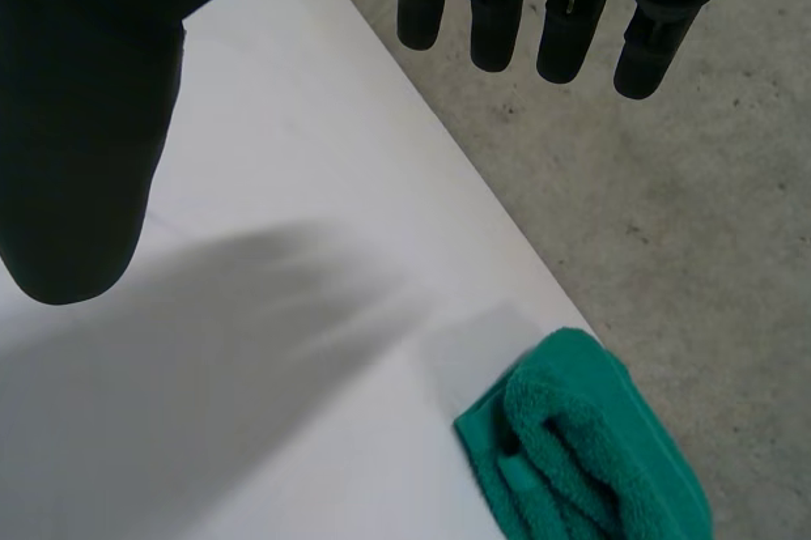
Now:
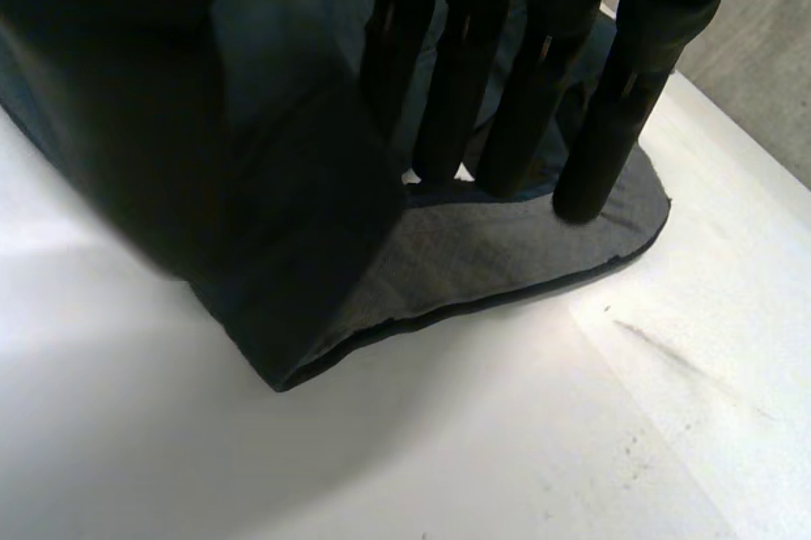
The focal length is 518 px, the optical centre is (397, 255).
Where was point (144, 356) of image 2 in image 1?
out of view
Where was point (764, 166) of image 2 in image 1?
[407, 104]
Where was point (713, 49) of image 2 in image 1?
out of view
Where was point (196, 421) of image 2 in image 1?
out of view
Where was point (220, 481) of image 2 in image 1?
out of view
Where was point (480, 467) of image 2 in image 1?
out of view
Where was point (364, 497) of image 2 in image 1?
out of view
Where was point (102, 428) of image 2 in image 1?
out of view
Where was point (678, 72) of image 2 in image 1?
[359, 14]
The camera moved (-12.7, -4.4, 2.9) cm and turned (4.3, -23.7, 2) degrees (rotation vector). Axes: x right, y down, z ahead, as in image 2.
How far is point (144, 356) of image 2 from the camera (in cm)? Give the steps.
Same point in image 1: out of view, so can't triangulate
Estimated depth: about 12.1 cm
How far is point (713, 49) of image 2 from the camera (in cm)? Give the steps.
Same point in image 1: out of view, so can't triangulate
Estimated depth: about 61.0 cm
